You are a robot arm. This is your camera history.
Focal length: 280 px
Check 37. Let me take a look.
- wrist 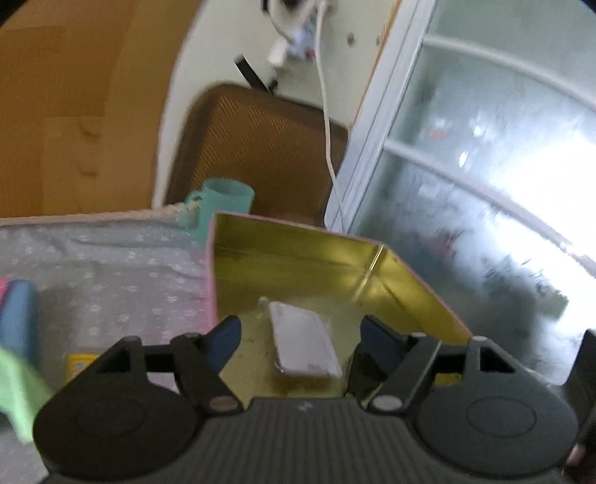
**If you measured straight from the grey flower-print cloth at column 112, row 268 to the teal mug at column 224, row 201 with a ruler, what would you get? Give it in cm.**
About 18.2 cm.

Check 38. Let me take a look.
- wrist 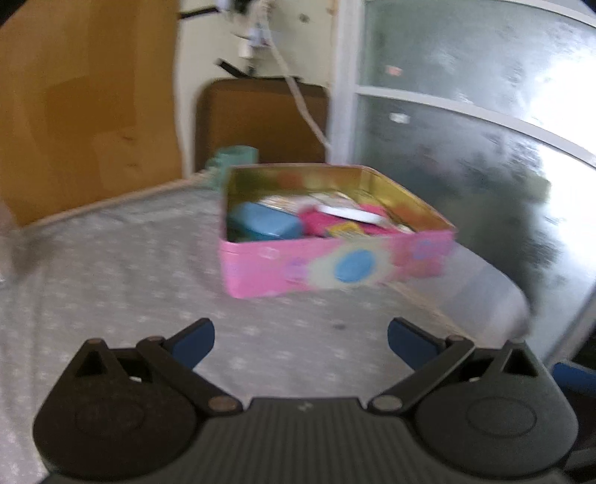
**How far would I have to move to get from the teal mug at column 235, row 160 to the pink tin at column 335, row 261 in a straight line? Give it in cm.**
About 34.1 cm.

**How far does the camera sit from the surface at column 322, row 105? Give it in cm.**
About 63.8 cm.

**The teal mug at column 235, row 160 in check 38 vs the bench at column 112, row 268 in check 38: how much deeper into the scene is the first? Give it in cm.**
About 19.5 cm.

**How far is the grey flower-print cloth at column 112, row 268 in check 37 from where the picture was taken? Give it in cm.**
About 29.1 cm.

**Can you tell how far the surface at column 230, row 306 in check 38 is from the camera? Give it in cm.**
About 28.7 cm.

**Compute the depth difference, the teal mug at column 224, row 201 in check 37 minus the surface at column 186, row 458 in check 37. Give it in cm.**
About 34.1 cm.

